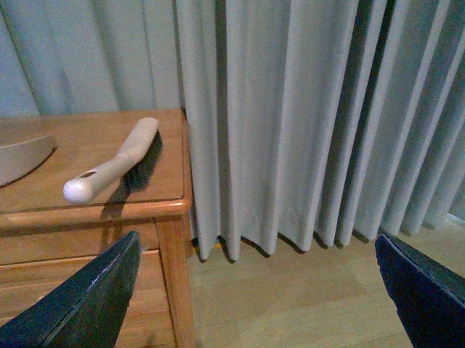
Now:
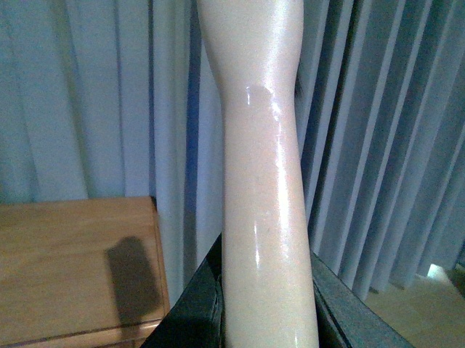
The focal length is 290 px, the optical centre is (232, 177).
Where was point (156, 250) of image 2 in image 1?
[182, 149]
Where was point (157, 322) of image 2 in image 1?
[175, 201]
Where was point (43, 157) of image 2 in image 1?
[72, 64]
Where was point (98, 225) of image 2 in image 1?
[127, 130]
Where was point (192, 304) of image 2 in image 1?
on the gripper
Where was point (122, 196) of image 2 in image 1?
[153, 109]
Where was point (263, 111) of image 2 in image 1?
out of view
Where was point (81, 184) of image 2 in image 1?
[112, 94]
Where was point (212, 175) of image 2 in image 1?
[244, 80]
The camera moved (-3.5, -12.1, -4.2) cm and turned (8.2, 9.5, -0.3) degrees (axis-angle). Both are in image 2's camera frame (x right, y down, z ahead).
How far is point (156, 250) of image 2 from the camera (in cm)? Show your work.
Same point in image 1: (182, 149)
Lens distortion: small
With the camera's turn undone = (182, 149) rotated by (-8.2, -9.5, 0.3) degrees = (131, 190)
Parallax in y = 190 - 250 = -60 px
Pixels from centre = 190 - 177 = 13 px
Depth = (focal length * move down - pixels from centre * move ahead) / parallax = (290 * (-12.1) - 13 * (-4.2)) / (-60) = (-3509 - (-54.6)) / (-60) = -3454.4 / (-60) = 57.6 cm
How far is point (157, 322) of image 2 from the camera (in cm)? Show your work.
Same point in image 1: (175, 201)
Lens distortion: small
With the camera's turn undone = (175, 201) rotated by (-8.2, -9.5, 0.3) degrees = (121, 245)
Parallax in y = 245 - 322 = -77 px
Pixels from centre = 245 - 177 = 68 px
Depth = (focal length * move down - pixels from centre * move ahead) / parallax = (290 * (-12.1) - 68 * (-4.2)) / (-77) = (-3509 - (-285.6)) / (-77) = -3223.4 / (-77) = 41.9 cm
